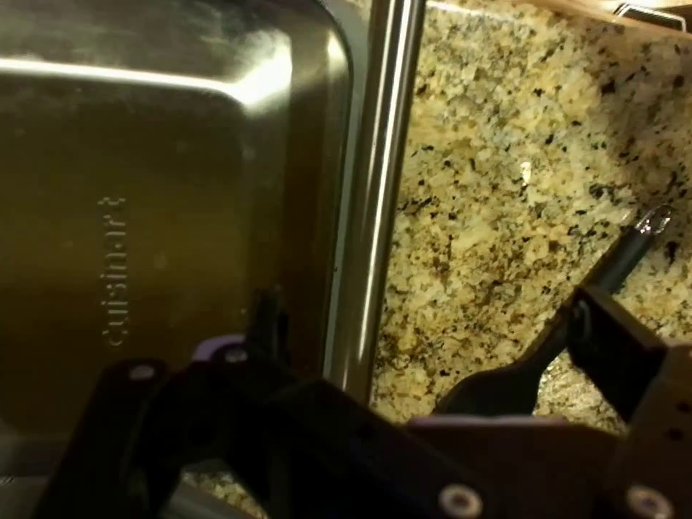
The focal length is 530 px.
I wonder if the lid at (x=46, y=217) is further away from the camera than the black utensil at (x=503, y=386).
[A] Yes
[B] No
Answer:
[B] No
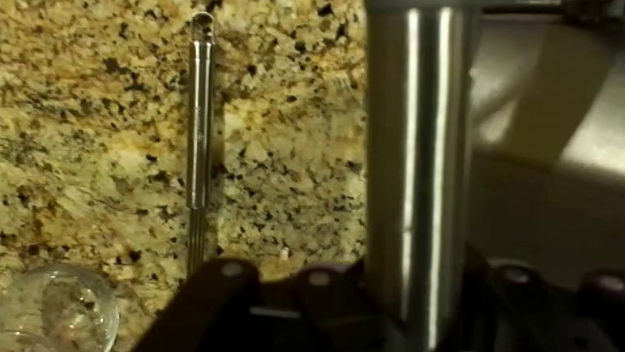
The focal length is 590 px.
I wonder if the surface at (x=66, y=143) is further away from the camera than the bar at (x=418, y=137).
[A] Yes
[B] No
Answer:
[A] Yes
